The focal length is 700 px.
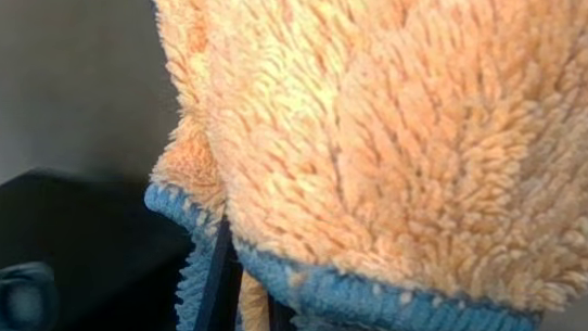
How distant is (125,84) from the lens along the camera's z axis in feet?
1.294

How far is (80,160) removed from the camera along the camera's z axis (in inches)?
18.76

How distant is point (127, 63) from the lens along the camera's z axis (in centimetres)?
38.5

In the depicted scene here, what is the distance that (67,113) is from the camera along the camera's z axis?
453 millimetres

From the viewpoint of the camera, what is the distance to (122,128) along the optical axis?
0.422 meters
